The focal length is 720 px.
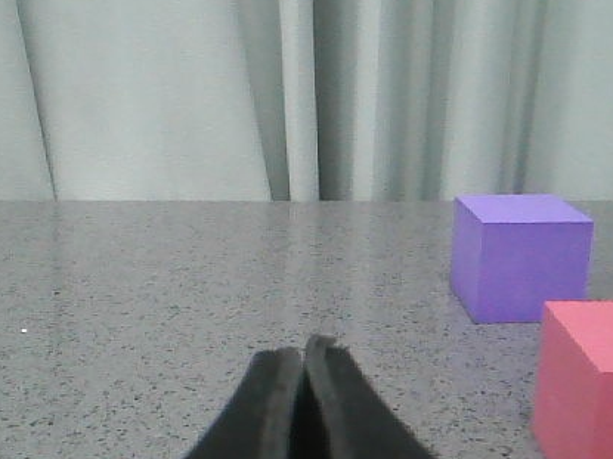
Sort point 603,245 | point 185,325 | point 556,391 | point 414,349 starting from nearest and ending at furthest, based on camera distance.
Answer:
point 556,391, point 414,349, point 185,325, point 603,245

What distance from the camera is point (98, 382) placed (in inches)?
13.58

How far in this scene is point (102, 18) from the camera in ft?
2.053

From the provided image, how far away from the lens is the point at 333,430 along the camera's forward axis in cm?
9.0

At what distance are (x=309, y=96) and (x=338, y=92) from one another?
0.113 feet

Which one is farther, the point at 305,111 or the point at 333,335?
the point at 305,111

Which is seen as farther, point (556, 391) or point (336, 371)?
point (556, 391)

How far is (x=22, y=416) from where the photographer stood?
1.043ft

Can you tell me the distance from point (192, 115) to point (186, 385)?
355mm

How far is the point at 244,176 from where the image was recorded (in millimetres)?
666

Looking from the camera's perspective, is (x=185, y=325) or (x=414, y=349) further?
(x=185, y=325)

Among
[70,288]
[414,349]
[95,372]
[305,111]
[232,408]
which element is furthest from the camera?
[305,111]

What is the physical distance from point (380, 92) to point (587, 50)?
185 millimetres

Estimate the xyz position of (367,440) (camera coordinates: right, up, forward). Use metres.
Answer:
(0.007, -0.025, 0.086)

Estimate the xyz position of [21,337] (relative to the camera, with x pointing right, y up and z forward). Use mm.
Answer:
(-155, -59, 394)

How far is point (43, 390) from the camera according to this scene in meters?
0.339

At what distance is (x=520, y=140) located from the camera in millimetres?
707

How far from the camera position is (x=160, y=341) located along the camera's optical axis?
15.30 inches

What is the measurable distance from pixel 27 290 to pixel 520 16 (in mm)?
482

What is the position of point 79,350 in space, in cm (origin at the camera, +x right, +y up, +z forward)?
(-11.9, -6.3, 37.9)

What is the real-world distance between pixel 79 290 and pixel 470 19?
406mm

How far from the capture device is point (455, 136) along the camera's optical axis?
67.3 cm

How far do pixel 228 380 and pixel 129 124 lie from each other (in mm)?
368
